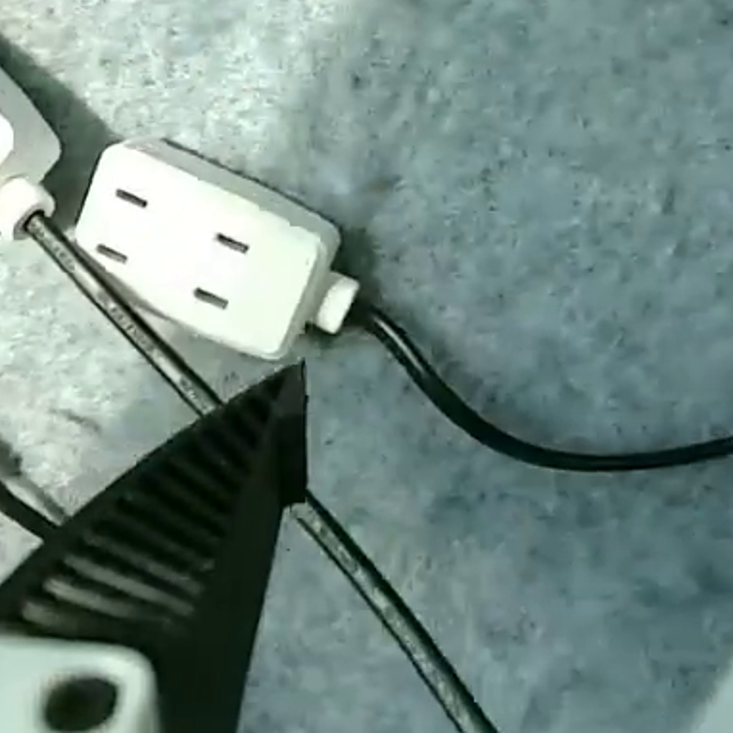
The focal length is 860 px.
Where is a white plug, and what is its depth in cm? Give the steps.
Location: (217, 254)
Opposite edges: (88, 195), (346, 312)
Apparent span = √((346 − 88)² + (312 − 195)²) = 283 px
Real span ≈ 5.7 cm
Distance from the camera = focal length × real span / apparent span = 860 × 5.7 / 283 = 17.3 cm
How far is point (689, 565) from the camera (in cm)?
18.6
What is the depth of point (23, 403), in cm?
20.0
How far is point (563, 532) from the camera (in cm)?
18.8
